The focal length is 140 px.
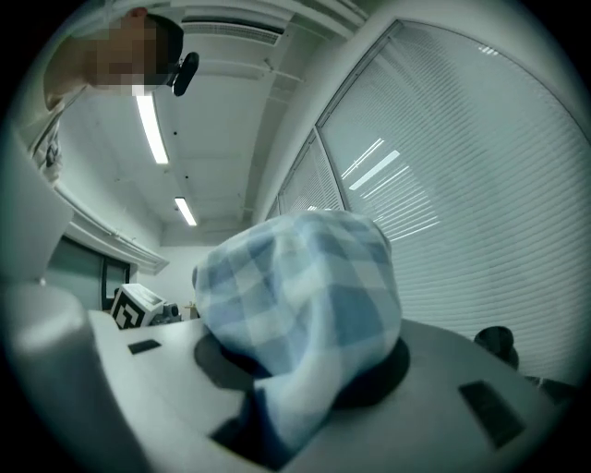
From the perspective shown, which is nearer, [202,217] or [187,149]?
[187,149]

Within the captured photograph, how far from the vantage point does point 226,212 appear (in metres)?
4.067

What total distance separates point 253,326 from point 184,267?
4.972 metres

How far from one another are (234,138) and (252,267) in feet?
8.674

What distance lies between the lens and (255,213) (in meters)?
3.648

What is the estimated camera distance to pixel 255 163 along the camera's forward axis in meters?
2.631

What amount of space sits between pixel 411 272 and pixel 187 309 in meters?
4.593

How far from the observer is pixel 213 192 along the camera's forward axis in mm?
3054

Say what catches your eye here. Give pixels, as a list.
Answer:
- shirt [304, 304]

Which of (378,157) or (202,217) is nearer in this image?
(378,157)

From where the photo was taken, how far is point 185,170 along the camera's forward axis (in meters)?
2.190

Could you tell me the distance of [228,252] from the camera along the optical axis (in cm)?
8.0

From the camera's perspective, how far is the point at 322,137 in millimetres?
996

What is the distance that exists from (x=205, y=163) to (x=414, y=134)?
3.069 meters

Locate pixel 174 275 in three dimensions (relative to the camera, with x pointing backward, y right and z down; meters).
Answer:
(-3.269, -3.760, 1.250)

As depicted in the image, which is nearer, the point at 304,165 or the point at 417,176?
the point at 417,176

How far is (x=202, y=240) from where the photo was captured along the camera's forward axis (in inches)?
154.59

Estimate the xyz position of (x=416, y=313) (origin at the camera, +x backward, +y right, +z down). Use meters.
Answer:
(-0.423, 0.478, 0.325)
